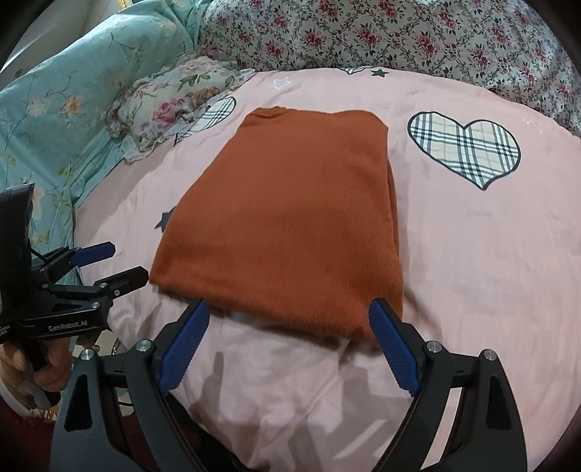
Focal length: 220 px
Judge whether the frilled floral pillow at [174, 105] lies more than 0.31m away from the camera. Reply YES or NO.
YES

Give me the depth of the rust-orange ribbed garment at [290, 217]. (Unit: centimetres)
18.8cm

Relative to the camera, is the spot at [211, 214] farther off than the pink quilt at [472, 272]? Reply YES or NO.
YES

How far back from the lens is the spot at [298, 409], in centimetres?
13.2cm

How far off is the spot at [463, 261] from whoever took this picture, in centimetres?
15.7cm

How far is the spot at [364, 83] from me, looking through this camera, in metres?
0.375m

